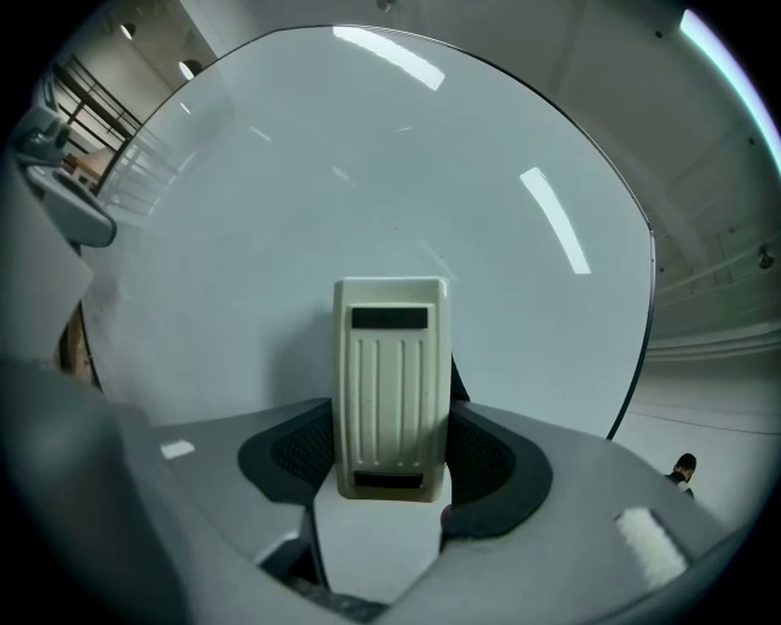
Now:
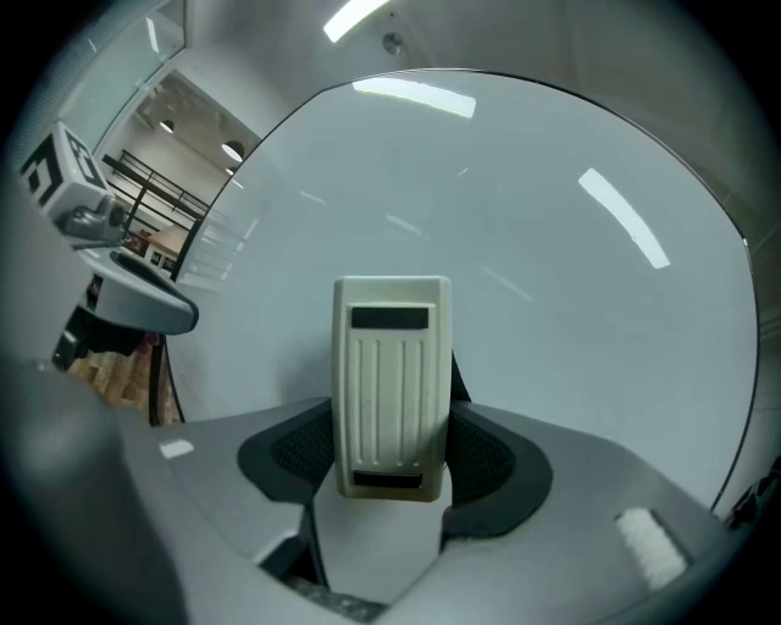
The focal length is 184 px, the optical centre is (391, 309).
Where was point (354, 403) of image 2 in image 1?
moved
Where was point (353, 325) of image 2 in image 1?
moved
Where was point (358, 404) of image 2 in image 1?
moved
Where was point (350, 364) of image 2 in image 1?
moved
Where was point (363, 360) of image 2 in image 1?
moved
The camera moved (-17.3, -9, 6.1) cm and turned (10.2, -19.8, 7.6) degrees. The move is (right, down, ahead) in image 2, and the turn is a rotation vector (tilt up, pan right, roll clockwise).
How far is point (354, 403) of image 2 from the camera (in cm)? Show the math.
In image 1: it moved, so can't triangulate
Estimated depth ≈ 7.4 cm
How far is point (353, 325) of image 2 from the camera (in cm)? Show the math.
In image 1: it moved, so can't triangulate
Estimated depth ≈ 7.8 cm
